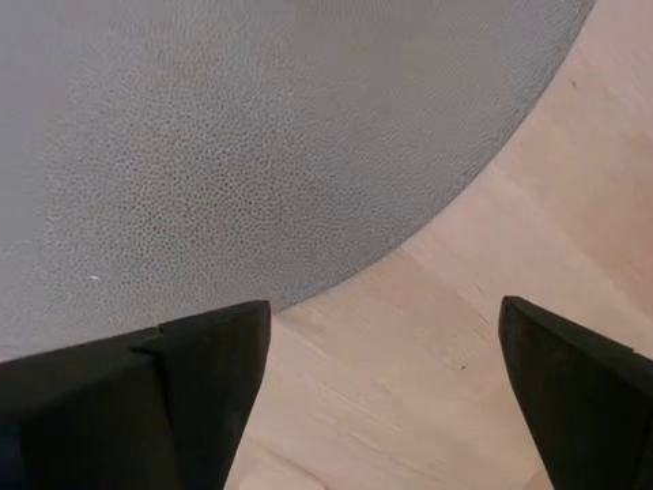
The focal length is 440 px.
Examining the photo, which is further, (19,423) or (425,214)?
(425,214)

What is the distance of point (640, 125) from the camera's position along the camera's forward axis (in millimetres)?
164

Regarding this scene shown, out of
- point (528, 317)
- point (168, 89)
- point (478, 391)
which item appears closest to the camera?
point (528, 317)

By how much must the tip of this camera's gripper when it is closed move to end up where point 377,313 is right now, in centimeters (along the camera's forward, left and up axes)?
(6.0, -0.4, -0.8)

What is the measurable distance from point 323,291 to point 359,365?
0.114 ft

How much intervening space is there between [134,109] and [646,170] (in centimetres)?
19.1

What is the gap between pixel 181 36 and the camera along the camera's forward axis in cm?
13.6

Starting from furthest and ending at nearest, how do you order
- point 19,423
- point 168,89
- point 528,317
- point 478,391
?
1. point 478,391
2. point 168,89
3. point 528,317
4. point 19,423

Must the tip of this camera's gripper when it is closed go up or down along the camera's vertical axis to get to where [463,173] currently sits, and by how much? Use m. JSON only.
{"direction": "up", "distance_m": 0.045}

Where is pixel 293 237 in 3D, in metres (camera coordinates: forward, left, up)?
(0.156, 0.011, 0.003)

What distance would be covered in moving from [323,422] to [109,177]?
4.71 inches

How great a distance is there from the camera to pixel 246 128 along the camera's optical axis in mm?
145

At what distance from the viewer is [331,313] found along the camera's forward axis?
0.17 metres

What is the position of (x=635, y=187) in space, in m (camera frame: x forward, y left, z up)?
(0.170, -0.125, 0.023)

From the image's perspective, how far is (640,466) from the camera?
2.32 inches

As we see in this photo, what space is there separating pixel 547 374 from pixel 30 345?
15.9cm

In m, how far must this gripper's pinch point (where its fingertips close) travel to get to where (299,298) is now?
0.06

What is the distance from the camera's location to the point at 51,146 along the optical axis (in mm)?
139

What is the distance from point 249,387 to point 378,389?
0.10 meters

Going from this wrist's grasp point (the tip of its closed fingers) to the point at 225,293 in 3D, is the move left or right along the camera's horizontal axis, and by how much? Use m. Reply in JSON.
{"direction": "left", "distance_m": 0.052}

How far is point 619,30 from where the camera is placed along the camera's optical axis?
0.15 metres

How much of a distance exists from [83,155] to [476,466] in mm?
199

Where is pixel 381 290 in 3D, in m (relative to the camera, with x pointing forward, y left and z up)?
(0.166, -0.021, -0.017)

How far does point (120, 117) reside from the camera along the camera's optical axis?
0.14 metres

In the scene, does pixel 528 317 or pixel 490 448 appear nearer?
pixel 528 317

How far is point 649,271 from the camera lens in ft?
0.59

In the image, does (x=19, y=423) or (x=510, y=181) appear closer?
(x=19, y=423)
